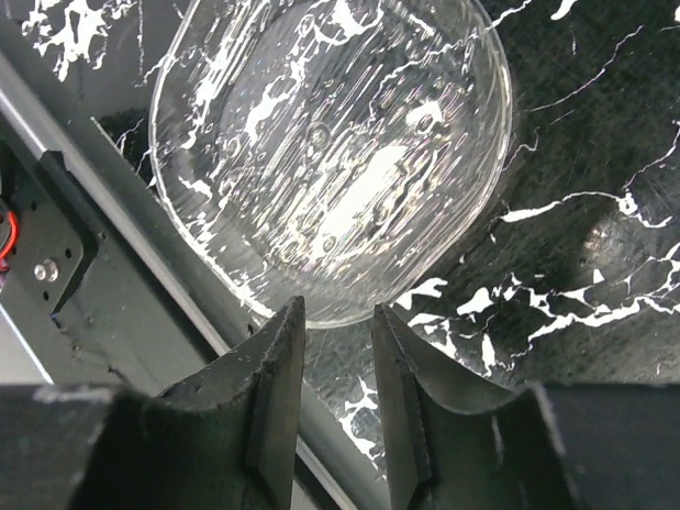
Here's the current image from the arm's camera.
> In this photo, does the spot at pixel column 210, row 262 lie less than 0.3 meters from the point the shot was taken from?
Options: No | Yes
Yes
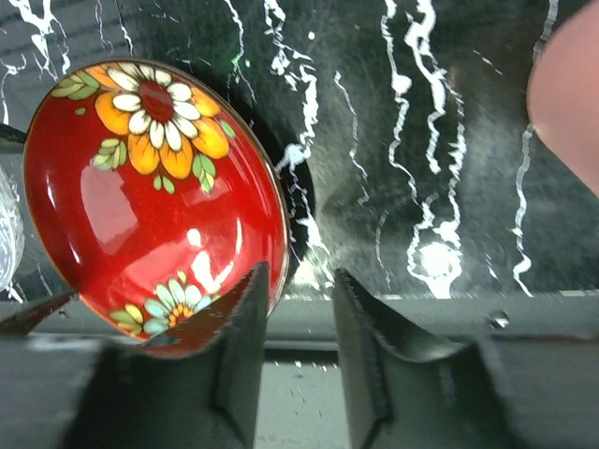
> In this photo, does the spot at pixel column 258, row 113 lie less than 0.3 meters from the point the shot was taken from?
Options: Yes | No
Yes
